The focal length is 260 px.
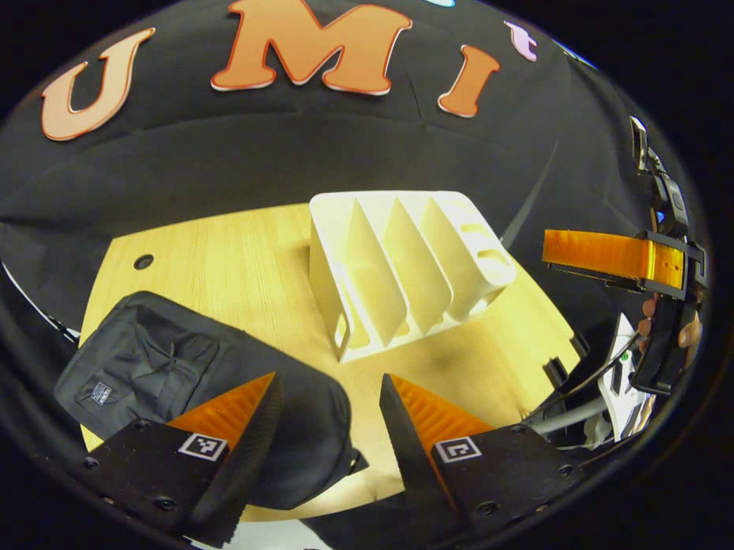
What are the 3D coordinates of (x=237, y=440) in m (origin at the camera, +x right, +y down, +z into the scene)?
(-0.045, 0.071, 0.066)

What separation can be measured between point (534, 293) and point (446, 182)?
0.47m

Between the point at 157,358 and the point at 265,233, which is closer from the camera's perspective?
the point at 157,358

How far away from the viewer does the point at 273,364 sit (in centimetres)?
33.7

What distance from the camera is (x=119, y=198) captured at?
0.35 metres

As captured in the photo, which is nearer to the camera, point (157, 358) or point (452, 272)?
point (157, 358)

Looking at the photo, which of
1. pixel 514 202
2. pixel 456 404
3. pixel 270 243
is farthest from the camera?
pixel 514 202

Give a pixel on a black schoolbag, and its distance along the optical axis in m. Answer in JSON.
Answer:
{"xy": [161, 373], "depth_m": 0.244}

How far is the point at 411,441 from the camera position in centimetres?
7.8

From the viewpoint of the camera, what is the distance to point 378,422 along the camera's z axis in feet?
1.10

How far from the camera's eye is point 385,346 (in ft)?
1.41

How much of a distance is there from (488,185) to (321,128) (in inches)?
24.54

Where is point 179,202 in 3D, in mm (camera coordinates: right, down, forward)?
(-449, -212, 471)

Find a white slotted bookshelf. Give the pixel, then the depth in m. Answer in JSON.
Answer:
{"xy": [408, 270], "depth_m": 0.473}

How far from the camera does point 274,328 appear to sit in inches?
15.98

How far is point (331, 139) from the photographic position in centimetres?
51.2

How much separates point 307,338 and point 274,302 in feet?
0.33

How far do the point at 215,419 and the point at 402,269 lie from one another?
1.446 ft

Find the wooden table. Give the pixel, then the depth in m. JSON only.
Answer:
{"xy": [233, 262], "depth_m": 0.484}

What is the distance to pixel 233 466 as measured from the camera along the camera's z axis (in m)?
0.05
